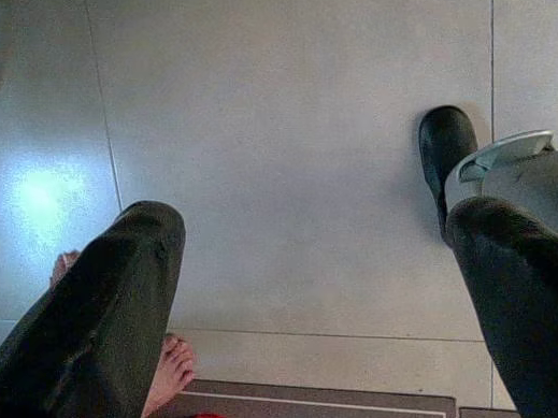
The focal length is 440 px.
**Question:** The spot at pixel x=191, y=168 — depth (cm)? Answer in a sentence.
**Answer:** In this image, the depth of the spot at pixel x=191, y=168 is roughly 67.2 cm.

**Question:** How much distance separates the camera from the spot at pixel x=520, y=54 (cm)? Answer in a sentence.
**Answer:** The image puts the spot at pixel x=520, y=54 at a depth of 52.6 cm.

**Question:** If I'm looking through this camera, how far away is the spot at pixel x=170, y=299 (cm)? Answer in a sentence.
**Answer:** The distance between the lens and the spot at pixel x=170, y=299 is 9.7 cm.

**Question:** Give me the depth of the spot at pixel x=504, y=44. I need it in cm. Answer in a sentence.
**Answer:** The camera is separated from the spot at pixel x=504, y=44 by 52.7 cm.

